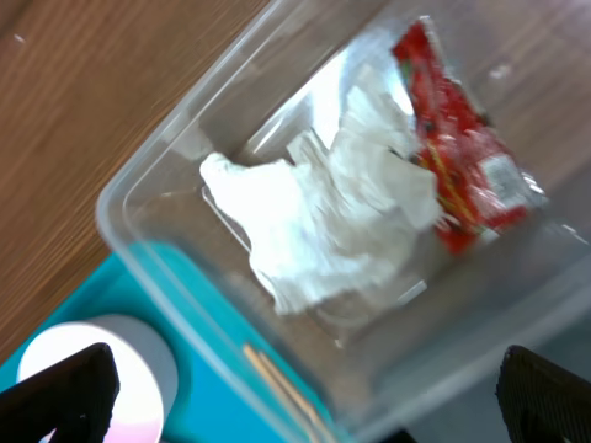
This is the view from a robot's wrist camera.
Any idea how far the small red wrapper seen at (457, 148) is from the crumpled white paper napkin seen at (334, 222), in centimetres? 8.6 centimetres.
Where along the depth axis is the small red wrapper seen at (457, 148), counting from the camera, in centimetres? 23.5 centimetres.
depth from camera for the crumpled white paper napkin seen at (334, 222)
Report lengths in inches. 9.9 inches.
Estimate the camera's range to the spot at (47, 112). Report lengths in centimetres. 31.8 centimetres.
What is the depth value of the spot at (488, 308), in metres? 0.272 metres.
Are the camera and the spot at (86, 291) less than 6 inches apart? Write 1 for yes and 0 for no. 0
